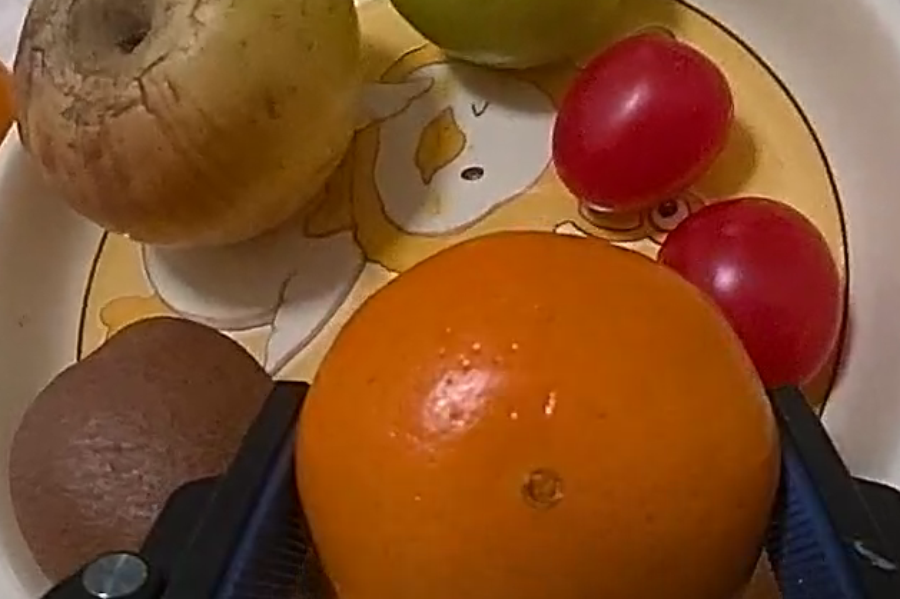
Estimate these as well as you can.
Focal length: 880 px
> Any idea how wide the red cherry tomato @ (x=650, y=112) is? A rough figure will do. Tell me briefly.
Around 3 cm, I'd say.
